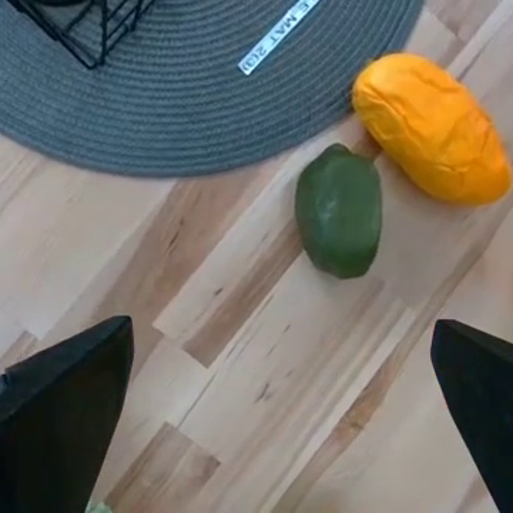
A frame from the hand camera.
Question: What's the forward offset of the small green avocado from the fingertips along the tool axis? [inches]
Answer: 6.0 inches

Question: which way to nudge the arm for the small green avocado, left or right
Answer: right

